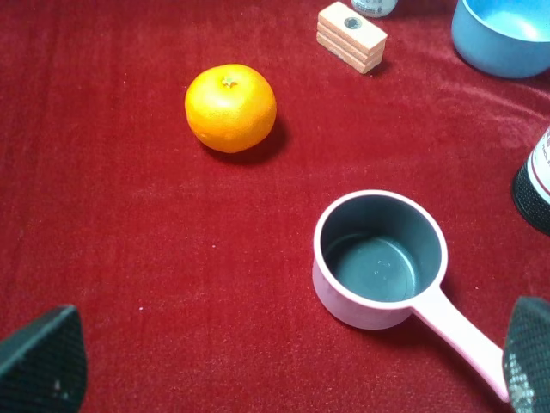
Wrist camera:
What distance is the point at (294, 151) from the camera at?
Answer: Its depth is about 45.9 cm.
What distance is the point at (402, 89) from the camera at?
Answer: Its depth is about 50.1 cm.
What distance is the point at (87, 70) from the camera at?
Answer: Its depth is about 50.3 cm.
What distance is the point at (148, 92) from the camera at?
Answer: Its depth is about 49.1 cm.
What distance is the point at (124, 272) from the camera at?
Answer: Its depth is about 39.4 cm.
What distance is the point at (44, 256) from the camera at?
Answer: Its depth is about 40.0 cm.
